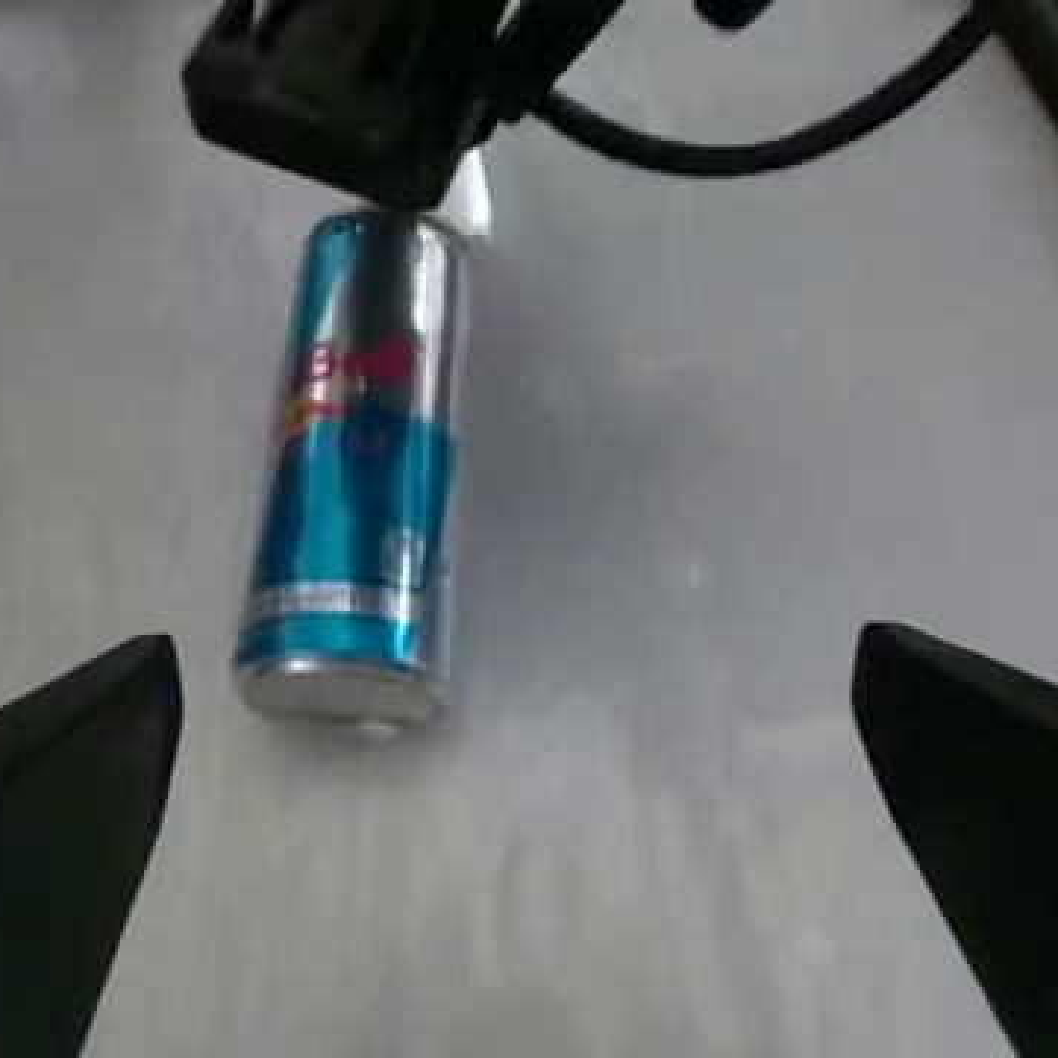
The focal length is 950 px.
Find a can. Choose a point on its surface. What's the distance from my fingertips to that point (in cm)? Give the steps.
Where the fingertips would meet: pixel (521, 693), depth ≈ 10.9 cm
Can: pixel (351, 571), depth ≈ 21.0 cm
Ahead = object depth - fingertip depth = 21.0 - 10.9 = 10.1 cm
Right of the fingertips ≈ -2.8 cm
Down from the fingertips ≈ -1.0 cm
Straight-line distance = √(ahead² + right² + down²) = √(10.1² + (-2.8)² + (-1.0)²) = 10.5 cm
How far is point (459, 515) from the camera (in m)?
0.27
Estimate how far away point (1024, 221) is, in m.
0.31
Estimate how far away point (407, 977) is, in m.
0.21
